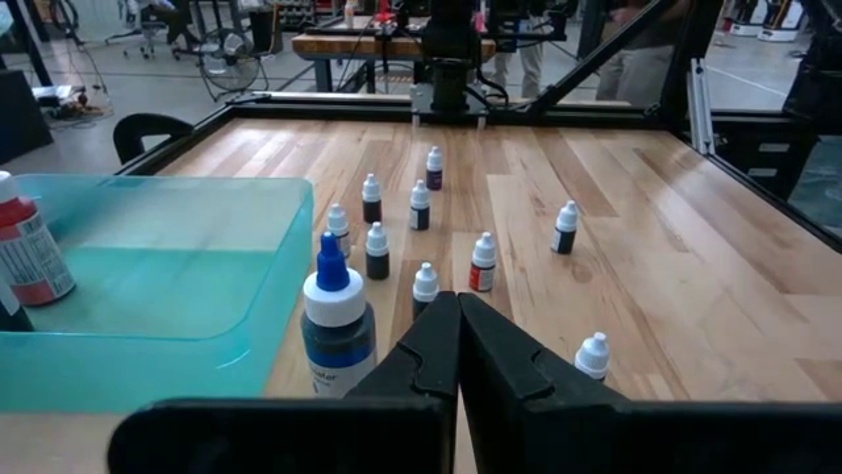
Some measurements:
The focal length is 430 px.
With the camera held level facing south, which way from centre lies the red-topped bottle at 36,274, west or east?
East.
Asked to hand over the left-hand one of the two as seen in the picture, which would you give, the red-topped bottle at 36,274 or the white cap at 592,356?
The red-topped bottle.
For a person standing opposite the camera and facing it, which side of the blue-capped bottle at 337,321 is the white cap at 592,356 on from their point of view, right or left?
Left.
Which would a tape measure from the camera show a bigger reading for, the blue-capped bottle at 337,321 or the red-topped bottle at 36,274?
The red-topped bottle.
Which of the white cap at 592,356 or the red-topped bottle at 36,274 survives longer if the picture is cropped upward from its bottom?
The red-topped bottle.
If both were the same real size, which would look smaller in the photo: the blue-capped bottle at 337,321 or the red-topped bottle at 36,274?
The red-topped bottle.
